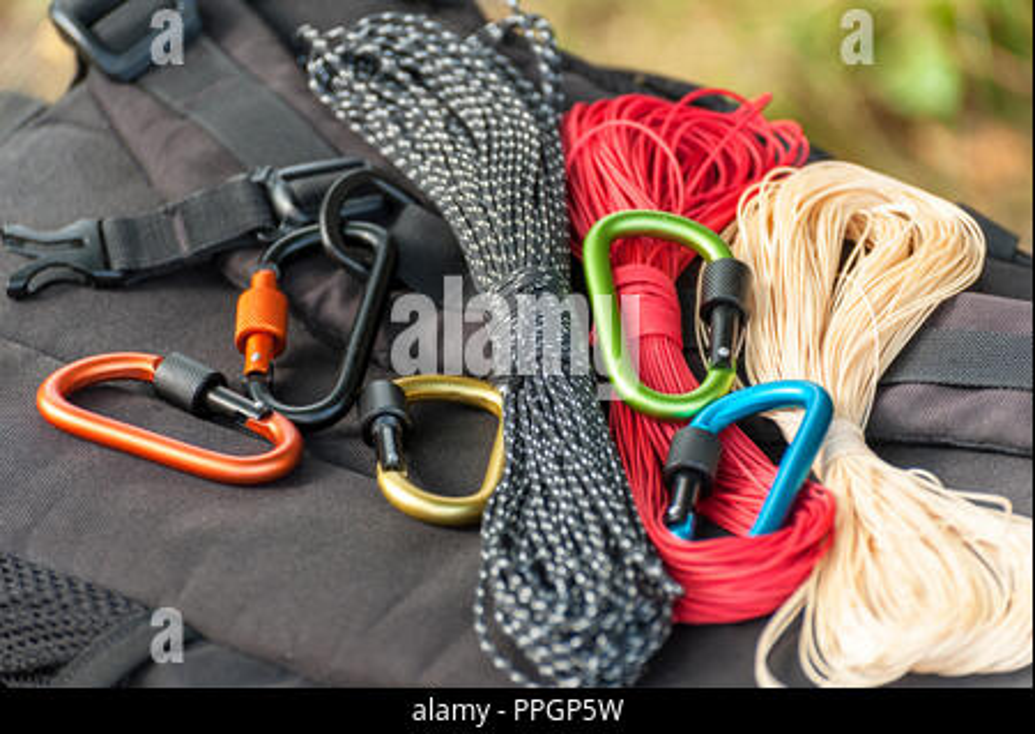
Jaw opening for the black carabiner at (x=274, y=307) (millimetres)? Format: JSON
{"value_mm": 47}
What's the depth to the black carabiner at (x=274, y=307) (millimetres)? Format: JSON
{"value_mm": 664}
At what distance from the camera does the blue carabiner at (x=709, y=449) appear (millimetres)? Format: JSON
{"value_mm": 600}
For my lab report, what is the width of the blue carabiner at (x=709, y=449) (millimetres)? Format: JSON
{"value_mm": 43}
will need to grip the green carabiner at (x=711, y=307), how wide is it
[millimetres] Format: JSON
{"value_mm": 53}
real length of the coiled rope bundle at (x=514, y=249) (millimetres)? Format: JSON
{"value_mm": 239}
